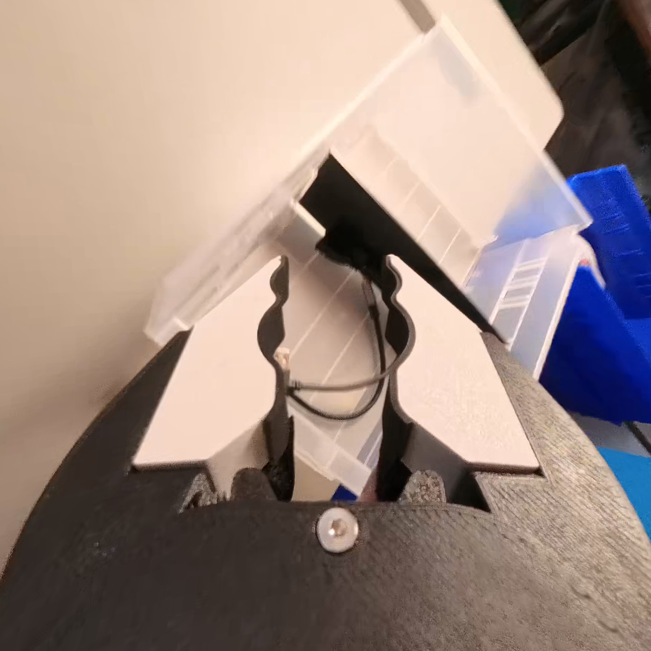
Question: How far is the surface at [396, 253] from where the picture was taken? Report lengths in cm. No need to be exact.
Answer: 25 cm

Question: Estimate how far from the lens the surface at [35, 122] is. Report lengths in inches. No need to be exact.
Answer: 8 in

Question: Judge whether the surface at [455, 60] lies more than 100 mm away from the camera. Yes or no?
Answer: Yes

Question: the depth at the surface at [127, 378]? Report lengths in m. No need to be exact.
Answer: 0.22 m

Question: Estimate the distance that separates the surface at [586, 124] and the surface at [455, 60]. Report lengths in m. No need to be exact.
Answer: 2.99 m

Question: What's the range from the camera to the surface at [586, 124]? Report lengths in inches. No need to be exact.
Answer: 90 in

